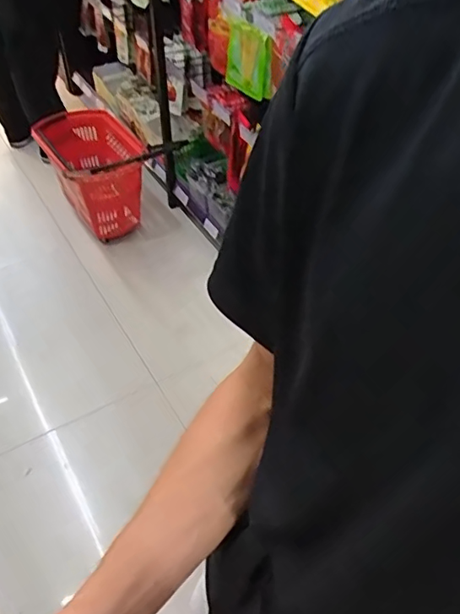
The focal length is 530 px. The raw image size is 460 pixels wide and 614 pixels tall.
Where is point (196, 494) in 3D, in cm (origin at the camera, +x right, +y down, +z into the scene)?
(-2.6, 14.7, 40.3)

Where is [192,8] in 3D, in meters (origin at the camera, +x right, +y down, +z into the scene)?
(-0.117, -0.918, 1.712)

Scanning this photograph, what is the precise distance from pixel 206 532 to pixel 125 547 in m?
0.063

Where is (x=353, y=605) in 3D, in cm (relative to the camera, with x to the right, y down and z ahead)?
(6.5, 15.8, 26.7)

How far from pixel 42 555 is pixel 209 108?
57.08 inches

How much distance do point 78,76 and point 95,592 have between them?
8.699 ft

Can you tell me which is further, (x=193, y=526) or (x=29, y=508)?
(x=29, y=508)

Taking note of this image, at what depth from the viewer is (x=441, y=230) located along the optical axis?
0.651ft

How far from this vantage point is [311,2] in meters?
1.191

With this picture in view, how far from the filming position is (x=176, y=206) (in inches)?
85.91

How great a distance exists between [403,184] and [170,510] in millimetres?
301

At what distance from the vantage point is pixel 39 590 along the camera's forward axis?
1402mm

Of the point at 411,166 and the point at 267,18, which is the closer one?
the point at 411,166

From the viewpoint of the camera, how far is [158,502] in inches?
15.96

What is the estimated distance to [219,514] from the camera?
0.408m

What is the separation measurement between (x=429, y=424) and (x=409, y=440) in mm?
14

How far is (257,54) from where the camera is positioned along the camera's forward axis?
1490 mm

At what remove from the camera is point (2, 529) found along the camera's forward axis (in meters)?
1.361

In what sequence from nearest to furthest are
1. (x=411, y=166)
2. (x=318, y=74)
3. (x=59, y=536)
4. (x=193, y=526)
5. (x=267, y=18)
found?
(x=411, y=166) < (x=318, y=74) < (x=193, y=526) < (x=267, y=18) < (x=59, y=536)

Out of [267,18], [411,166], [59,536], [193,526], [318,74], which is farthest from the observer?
[59,536]

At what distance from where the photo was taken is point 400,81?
22.0 centimetres

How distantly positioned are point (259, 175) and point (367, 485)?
0.614 feet
